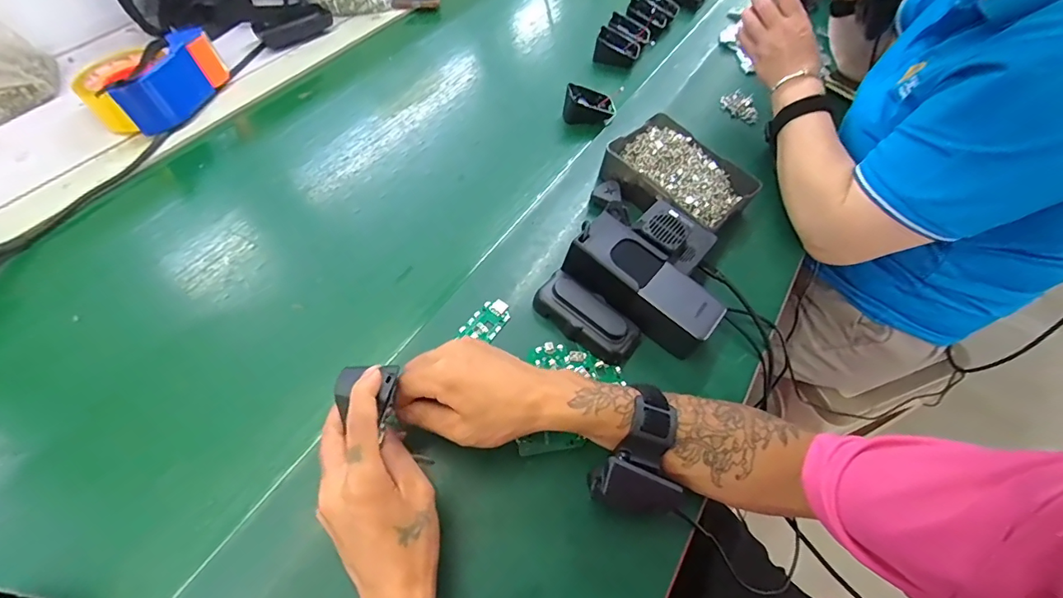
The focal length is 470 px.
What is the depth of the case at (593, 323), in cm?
46.3
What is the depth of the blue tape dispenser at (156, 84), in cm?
58.5
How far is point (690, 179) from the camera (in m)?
0.547
